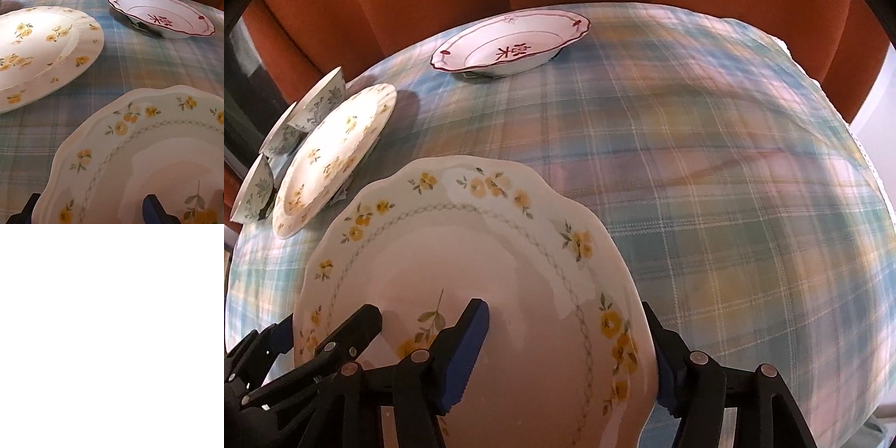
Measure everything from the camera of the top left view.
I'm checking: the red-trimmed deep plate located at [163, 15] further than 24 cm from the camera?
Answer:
yes
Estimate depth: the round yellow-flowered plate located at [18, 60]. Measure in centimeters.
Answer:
Looking through the camera, the round yellow-flowered plate located at [18, 60] is about 19.3 cm away.
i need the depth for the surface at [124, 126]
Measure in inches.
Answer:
The surface at [124, 126] is at a depth of 5.1 in.
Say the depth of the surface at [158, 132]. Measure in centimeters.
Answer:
From the lens, the surface at [158, 132] is about 13.9 cm away.
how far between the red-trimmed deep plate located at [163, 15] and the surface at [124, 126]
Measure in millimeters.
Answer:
As the crow flies, the red-trimmed deep plate located at [163, 15] to the surface at [124, 126] is 273 mm.
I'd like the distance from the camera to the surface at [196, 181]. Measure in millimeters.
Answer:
Measured from the camera, the surface at [196, 181] is 129 mm away.
